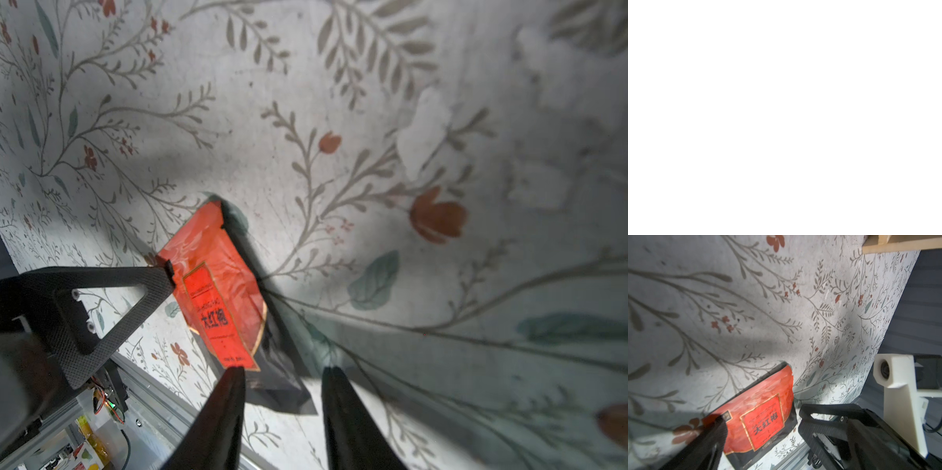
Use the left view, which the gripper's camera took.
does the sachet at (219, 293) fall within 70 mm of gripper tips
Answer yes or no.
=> Yes.
